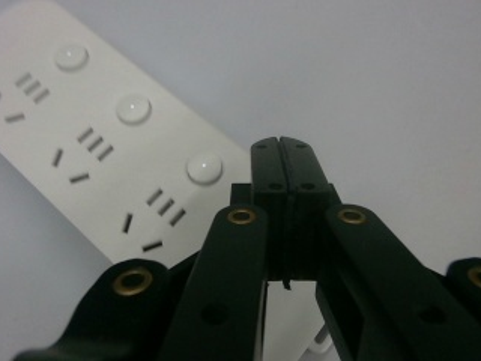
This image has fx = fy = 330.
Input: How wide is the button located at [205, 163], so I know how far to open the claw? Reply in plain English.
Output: I'd estimate 0.014 metres.
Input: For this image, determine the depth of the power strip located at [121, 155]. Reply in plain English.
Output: 0.137 metres.
